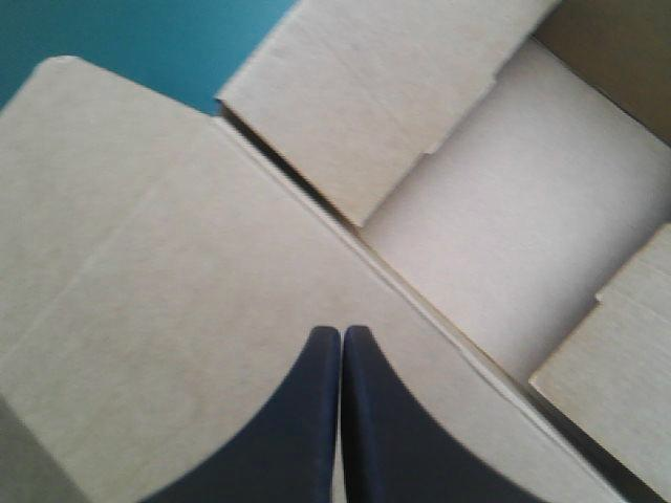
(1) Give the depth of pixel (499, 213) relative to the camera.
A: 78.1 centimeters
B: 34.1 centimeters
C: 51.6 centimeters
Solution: B
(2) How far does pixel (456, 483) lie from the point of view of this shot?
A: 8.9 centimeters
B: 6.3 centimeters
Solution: B
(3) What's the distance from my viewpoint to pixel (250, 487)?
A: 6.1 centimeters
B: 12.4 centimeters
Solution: A
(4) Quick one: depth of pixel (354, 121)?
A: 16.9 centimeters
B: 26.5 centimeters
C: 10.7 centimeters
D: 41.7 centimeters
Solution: B
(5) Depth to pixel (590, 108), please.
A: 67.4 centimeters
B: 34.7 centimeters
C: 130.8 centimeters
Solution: B
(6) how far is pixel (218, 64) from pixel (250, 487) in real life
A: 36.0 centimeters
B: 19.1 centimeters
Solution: A
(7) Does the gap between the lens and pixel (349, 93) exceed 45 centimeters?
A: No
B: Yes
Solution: A
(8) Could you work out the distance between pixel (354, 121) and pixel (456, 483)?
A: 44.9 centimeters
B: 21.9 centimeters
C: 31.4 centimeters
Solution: B
